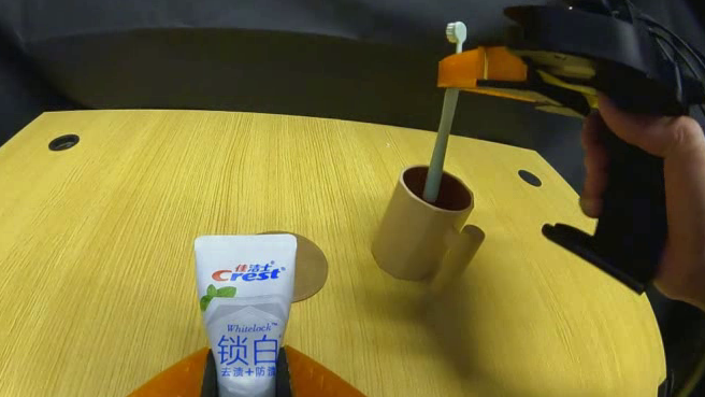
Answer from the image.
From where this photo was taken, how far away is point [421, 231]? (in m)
0.288 m.
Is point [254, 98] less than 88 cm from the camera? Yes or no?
Yes.
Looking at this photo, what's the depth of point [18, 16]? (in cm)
29.1 cm.
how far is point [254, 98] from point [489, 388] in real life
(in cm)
57.3 cm.
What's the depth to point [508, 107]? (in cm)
66.5 cm.
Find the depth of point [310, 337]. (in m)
0.249 m.
